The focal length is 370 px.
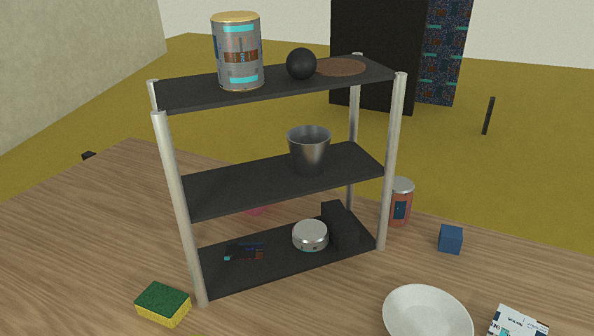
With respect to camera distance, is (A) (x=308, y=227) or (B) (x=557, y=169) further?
(B) (x=557, y=169)

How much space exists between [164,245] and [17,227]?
41.0 cm

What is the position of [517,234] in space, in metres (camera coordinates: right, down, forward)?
(1.075, 0.326, 1.813)

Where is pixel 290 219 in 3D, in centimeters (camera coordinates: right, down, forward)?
(-1.7, 13.2, 95.4)

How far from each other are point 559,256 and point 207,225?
815mm

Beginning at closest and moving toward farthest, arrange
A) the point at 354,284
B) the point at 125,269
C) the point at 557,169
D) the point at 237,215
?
the point at 354,284
the point at 125,269
the point at 237,215
the point at 557,169

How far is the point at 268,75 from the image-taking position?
0.657 m

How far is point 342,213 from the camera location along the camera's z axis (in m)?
0.872

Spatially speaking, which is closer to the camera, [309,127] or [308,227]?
[309,127]

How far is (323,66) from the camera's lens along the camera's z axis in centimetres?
68.2

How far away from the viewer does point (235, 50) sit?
0.548 meters

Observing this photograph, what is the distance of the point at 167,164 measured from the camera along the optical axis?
55.7 cm

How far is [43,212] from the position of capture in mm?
1007

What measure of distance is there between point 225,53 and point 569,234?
1.964m

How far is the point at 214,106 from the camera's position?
55.1 centimetres

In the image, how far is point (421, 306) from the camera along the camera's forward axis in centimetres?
71.2

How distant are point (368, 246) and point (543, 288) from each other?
355 mm
